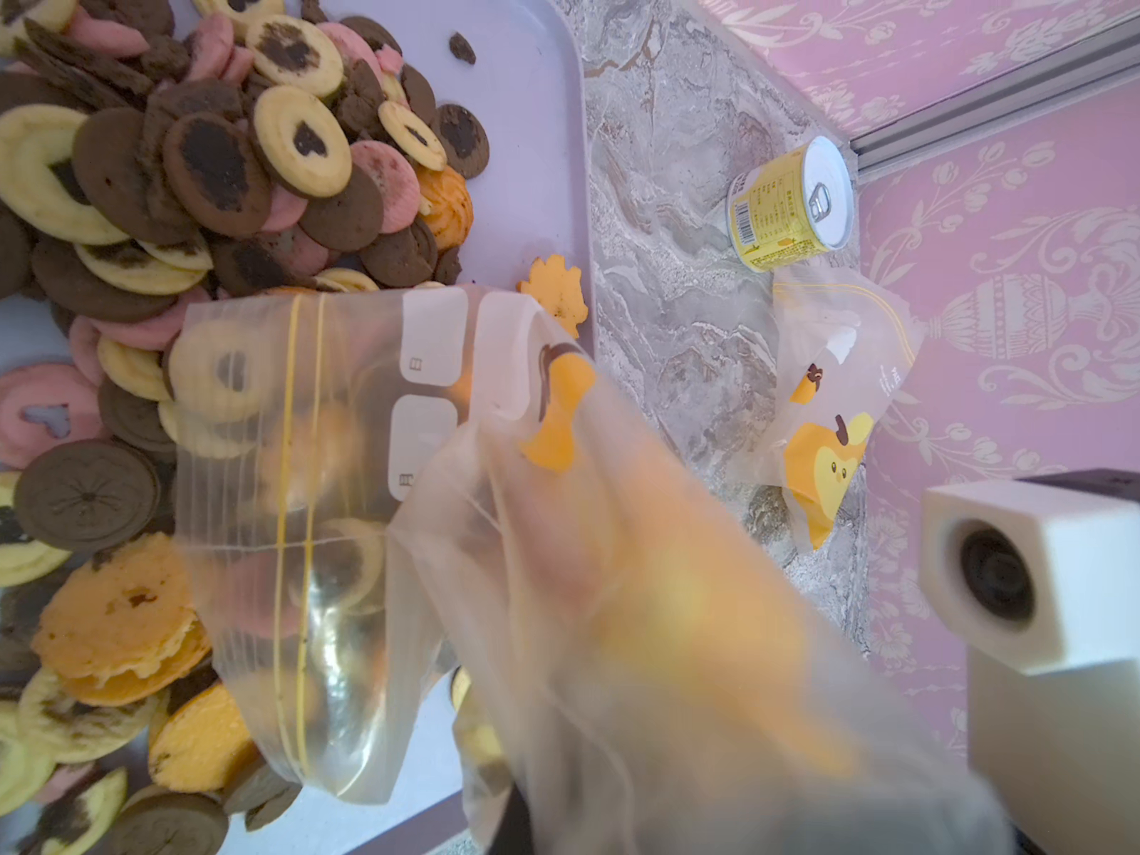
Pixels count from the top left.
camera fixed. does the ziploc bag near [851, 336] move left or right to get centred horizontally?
left

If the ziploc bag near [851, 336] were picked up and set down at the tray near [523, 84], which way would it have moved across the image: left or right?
left

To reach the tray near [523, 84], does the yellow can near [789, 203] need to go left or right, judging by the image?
left

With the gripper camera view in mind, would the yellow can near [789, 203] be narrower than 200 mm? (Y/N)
Y

